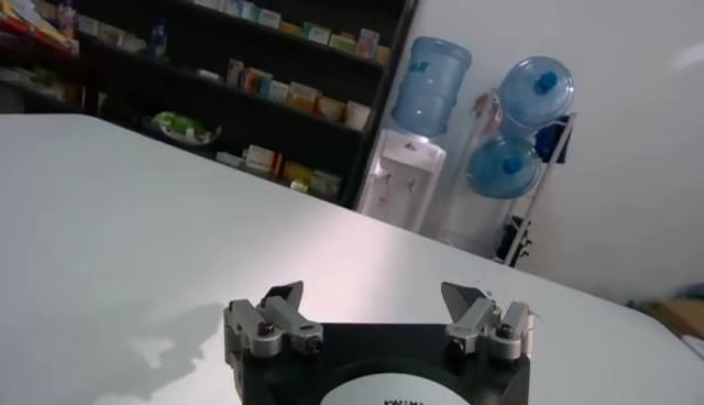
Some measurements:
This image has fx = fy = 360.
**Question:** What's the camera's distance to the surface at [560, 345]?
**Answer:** Roughly 45.7 cm.

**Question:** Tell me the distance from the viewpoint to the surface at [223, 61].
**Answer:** Roughly 194.7 cm.

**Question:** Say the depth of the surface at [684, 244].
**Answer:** Close to 182.0 cm.

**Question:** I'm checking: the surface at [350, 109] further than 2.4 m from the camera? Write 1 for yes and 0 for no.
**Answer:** 0

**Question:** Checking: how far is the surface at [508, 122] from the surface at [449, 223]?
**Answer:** About 64.0 cm, straight-line.

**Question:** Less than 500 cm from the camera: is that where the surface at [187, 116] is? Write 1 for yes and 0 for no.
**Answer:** 1

